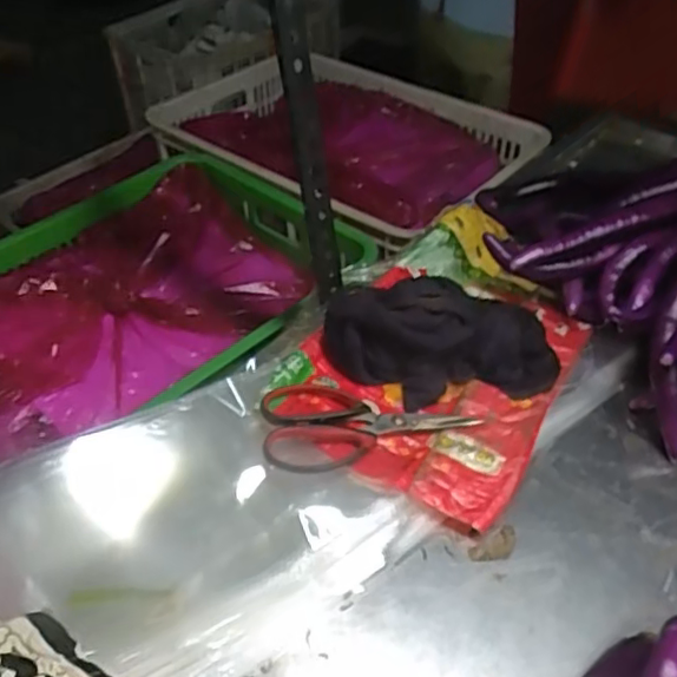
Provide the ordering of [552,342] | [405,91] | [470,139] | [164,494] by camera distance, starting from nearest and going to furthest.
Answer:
[164,494] → [552,342] → [470,139] → [405,91]

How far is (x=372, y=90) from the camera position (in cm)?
132.5

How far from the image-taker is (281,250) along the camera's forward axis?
105.0 cm

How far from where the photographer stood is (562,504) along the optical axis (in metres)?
0.570

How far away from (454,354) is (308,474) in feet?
0.570

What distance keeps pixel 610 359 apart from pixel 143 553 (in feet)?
1.493

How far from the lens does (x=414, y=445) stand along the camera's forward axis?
1.948 ft

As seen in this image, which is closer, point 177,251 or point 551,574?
point 551,574

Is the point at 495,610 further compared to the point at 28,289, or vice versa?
the point at 28,289

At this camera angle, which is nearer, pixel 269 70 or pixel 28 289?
pixel 28 289

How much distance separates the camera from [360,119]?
51.03 inches

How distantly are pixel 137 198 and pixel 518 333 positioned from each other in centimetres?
66.7

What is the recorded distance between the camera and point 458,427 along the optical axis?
0.606 m

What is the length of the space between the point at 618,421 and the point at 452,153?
676 millimetres

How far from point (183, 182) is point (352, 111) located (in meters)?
0.387

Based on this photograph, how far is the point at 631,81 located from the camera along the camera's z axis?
1.676 meters

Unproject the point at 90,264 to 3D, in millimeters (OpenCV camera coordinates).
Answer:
(-340, -101, 955)

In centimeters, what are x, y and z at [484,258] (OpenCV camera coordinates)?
(16.4, -8.9, 78.5)

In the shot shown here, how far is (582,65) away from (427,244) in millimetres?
1130

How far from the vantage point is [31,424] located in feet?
2.440

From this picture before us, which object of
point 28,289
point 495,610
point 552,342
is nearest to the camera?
point 495,610

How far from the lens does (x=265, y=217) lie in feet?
3.563

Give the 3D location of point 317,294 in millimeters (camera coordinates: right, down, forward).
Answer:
(-21, -45, 712)
